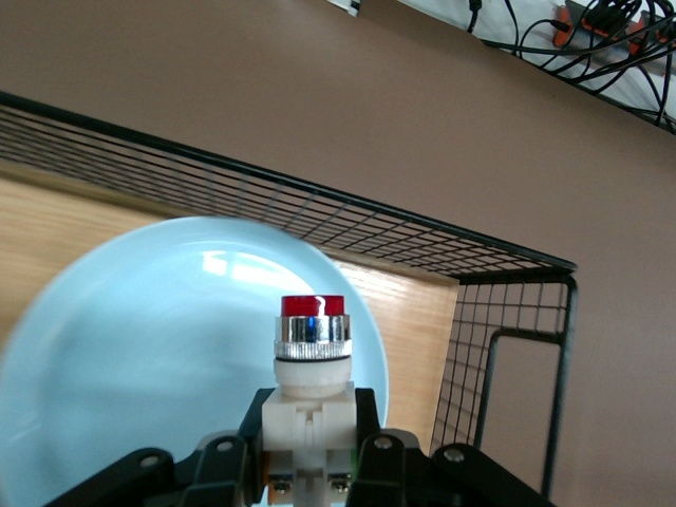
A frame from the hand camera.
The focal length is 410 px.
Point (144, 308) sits 211mm from the camera.
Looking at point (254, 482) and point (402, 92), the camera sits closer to point (254, 482).
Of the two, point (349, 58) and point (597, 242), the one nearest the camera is point (349, 58).
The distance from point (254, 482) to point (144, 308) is 124mm.
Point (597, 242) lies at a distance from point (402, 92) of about 309mm.
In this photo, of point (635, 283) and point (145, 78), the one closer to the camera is point (145, 78).
